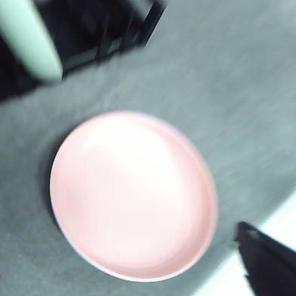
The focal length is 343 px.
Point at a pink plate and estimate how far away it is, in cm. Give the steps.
Position in the image: (132, 194)
Endpoints: (82, 123), (184, 270)
Size in the image = √((184 - 82)² + (270 - 123)²) = 179 px
Actual size ≈ 20.3 cm
Depth = focal length · actual size / size in the image = 343 · 20.3 / 179 = 38.9 cm
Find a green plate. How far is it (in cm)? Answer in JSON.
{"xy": [16, 19], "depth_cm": 28.6}
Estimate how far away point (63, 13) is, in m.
0.496
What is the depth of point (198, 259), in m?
0.419
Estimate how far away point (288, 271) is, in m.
0.090
